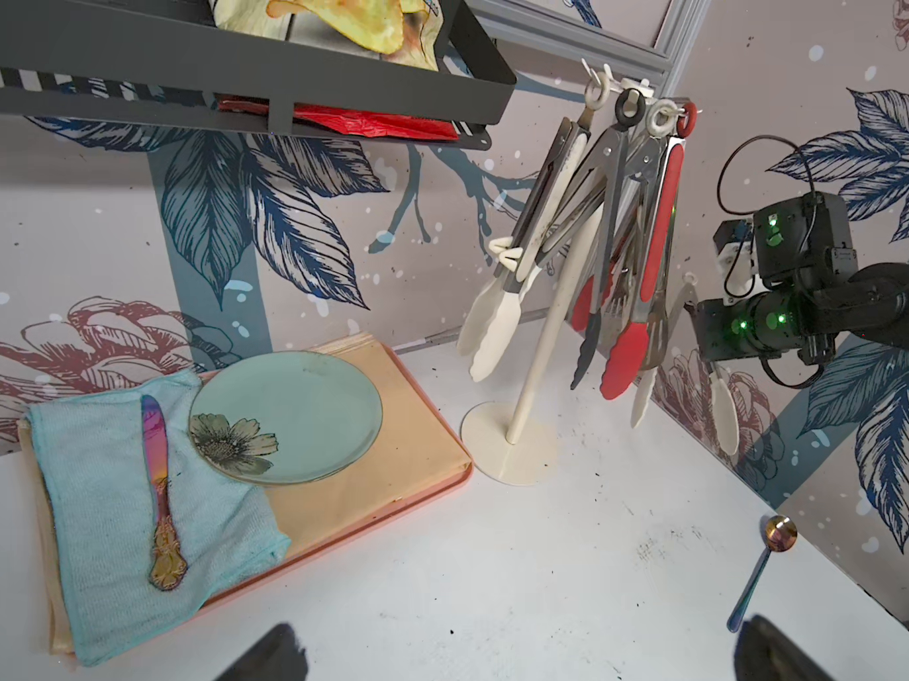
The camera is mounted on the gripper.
Does the rack near (133, 61) lie left or right of the jaws?
1) right
2) left
=> 2
would 100 millimeters of forward travel leave the gripper short of the rack near (133, 61)
1) No
2) Yes
=> 2
What vertical jog, in the tool frame, puts the fingertips in line with the rack near (133, 61)?
1) down by 126 millimeters
2) up by 126 millimeters
=> 2
